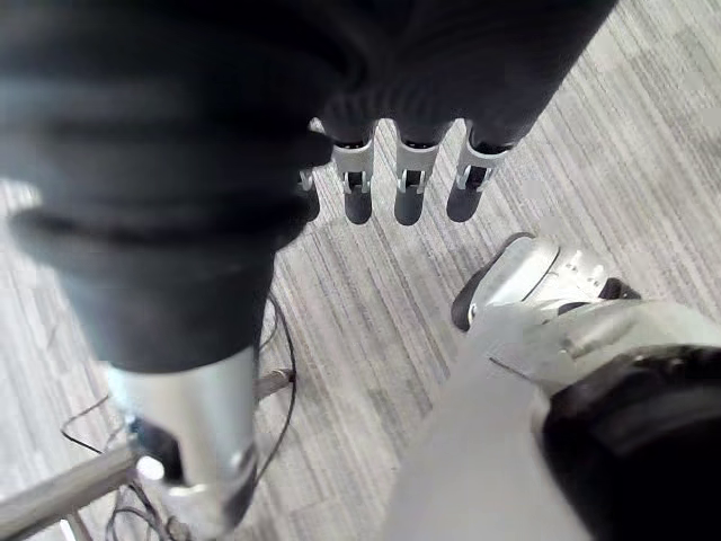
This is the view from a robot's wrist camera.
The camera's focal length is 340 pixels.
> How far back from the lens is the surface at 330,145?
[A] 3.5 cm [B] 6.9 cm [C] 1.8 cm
B
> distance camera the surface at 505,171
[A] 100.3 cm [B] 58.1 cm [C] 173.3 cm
B
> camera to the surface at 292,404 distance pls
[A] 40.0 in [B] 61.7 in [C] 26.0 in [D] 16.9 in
C
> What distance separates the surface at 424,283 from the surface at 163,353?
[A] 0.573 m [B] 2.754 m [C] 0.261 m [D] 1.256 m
A
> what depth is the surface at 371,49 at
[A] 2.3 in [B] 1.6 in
A
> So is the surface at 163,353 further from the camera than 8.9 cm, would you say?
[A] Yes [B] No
B
